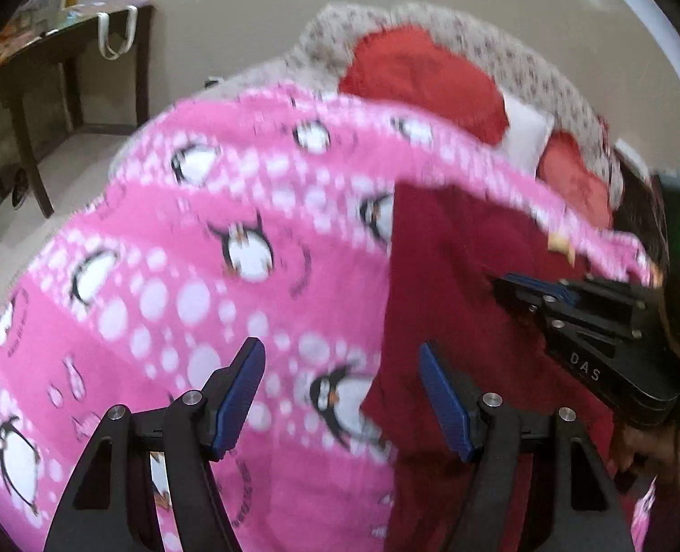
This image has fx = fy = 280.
The point at <108, 361> from the point at <348, 115>, distance?
(1) 5.8 inches
(2) 12.2 inches
Answer: 2
Could you estimate how far the point at <301, 200> is from the camera?
(1) 1.0 inches
(2) 2.1 inches
(3) 8.2 inches
(4) 4.1 inches
Answer: 3
farther from camera: the point at <275, 121> than the point at <108, 361>?
(1) Yes
(2) No
Answer: 1
Give me the depth of the point at <380, 136>.
(1) 5.8 inches
(2) 28.1 inches
(3) 9.8 inches
(4) 16.6 inches
Answer: 3
Measure the straight-line distance from the point at <275, 121> to the point at <344, 54>.
(1) 11.1 inches
(2) 35.1 inches
(3) 16.3 inches
(4) 23.9 inches
Answer: 4
